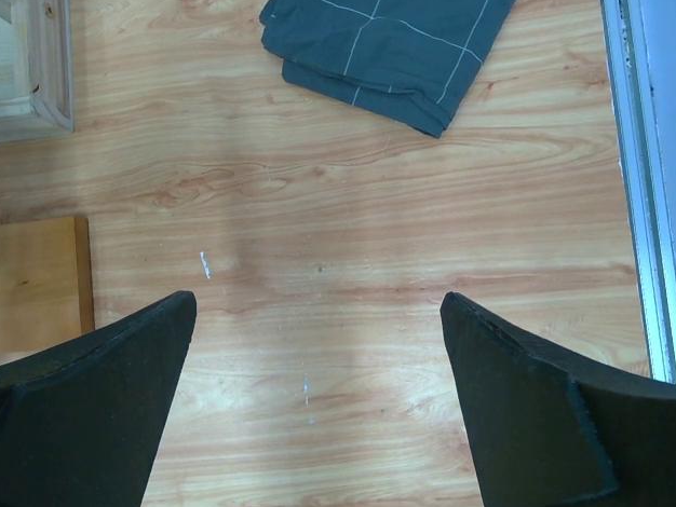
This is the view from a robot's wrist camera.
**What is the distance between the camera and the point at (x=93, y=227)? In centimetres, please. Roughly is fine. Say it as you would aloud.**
forty centimetres

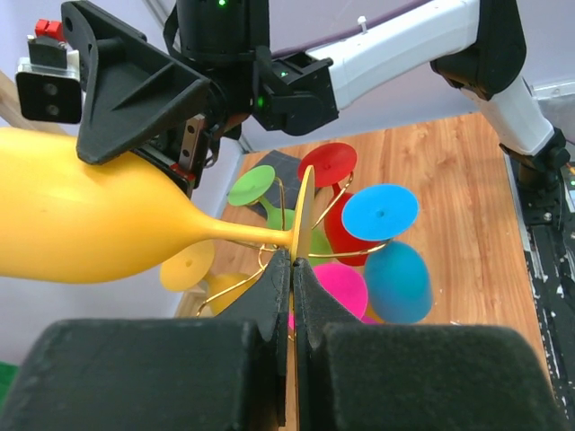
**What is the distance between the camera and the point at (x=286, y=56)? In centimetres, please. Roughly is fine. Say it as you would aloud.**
thirty-five centimetres

